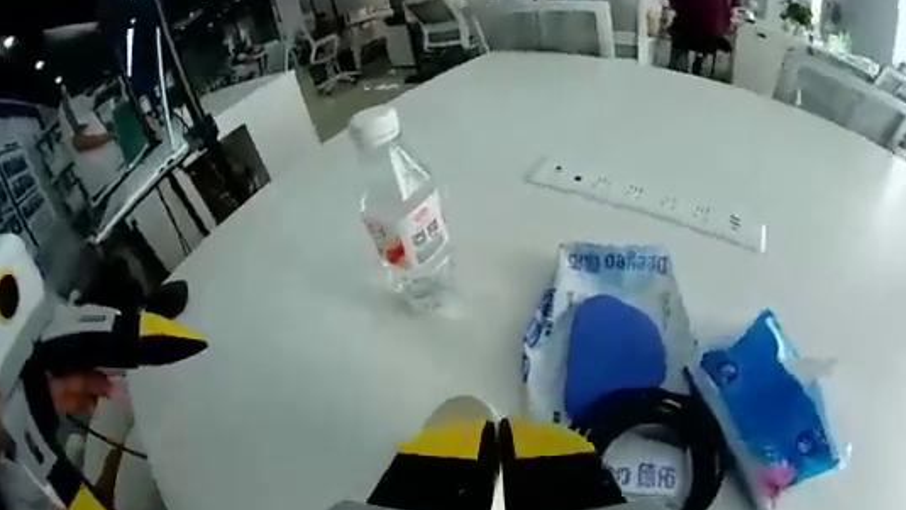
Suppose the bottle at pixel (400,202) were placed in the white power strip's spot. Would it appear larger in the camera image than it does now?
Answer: No.
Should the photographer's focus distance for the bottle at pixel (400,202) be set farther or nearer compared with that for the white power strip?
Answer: Nearer.
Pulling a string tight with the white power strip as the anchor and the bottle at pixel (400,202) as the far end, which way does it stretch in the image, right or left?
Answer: Left.
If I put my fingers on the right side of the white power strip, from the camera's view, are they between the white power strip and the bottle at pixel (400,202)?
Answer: No.
